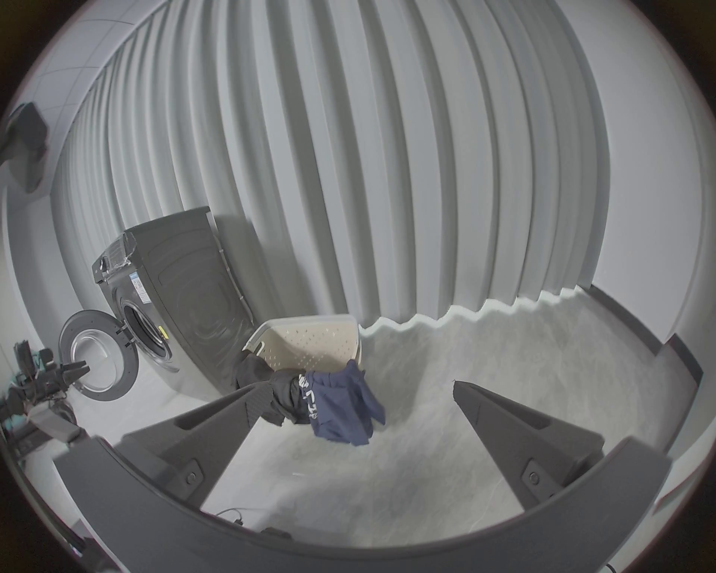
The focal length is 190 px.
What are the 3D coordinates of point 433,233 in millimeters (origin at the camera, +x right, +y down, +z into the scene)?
(331, -230, 817)

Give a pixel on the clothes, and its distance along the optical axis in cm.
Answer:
(339, 403), 43.9 cm

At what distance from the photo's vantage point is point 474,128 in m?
0.565

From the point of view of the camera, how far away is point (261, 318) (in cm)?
105.1

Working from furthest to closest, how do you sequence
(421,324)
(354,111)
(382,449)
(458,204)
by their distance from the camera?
(421,324) > (458,204) > (354,111) > (382,449)

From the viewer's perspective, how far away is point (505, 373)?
652mm

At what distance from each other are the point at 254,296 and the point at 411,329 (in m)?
0.887

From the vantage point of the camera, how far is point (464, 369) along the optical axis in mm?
732

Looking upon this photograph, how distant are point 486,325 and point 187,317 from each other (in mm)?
1373

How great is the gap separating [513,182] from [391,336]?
0.969 metres

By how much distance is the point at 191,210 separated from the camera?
0.595 meters

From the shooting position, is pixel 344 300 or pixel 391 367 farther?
pixel 344 300

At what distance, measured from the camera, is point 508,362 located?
693 millimetres

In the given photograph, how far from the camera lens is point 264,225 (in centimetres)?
83.7

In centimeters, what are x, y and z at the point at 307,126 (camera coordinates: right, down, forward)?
(-21.8, -67.0, 66.4)

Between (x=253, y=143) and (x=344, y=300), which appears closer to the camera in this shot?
(x=253, y=143)

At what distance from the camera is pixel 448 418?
56.8 cm

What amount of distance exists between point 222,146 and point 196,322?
2.713 feet
